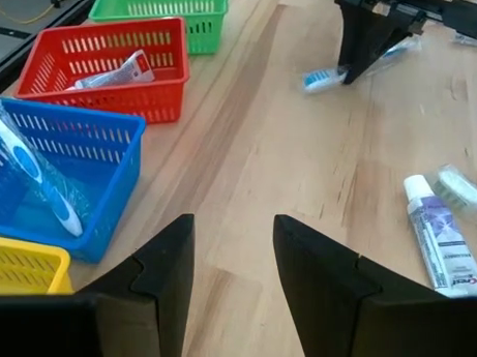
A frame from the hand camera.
Vertically, in the gripper's view, how far is the white toothpaste tube seen at column 436, row 236 from the jaws' center line in cm?
Down 6.4 cm.
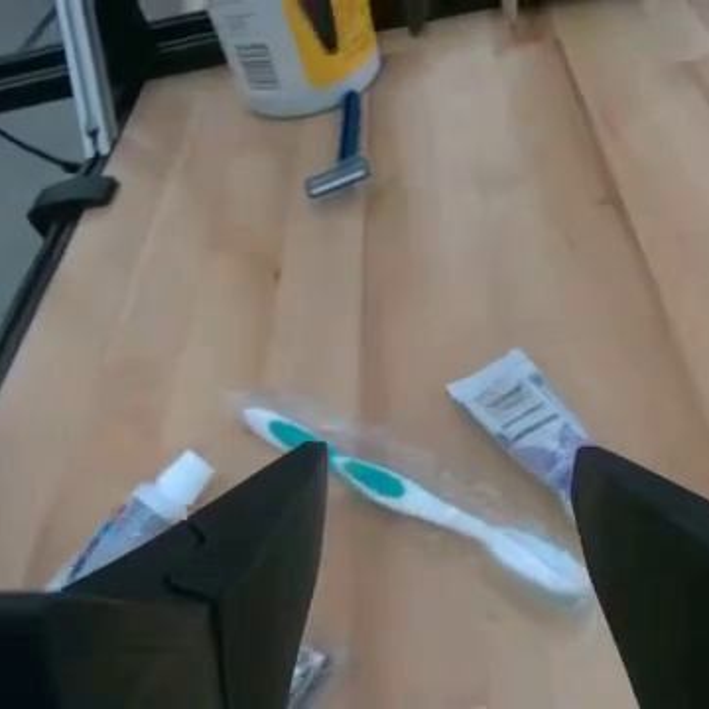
Vertically, in the gripper's view, how far is the blue razor seen at column 343, row 154 from the jaws' center line in cm?
Up 3.5 cm.
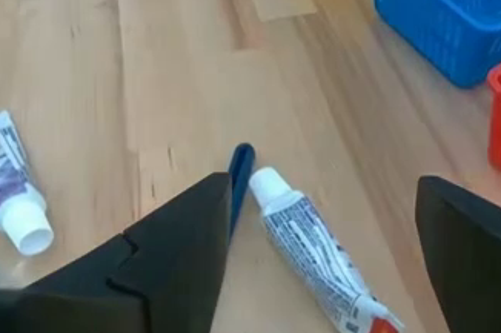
Vertically, in the gripper's view, how far is the white tube seen at column 314, row 261 from the jaws' center line in cm?
Down 7.1 cm.
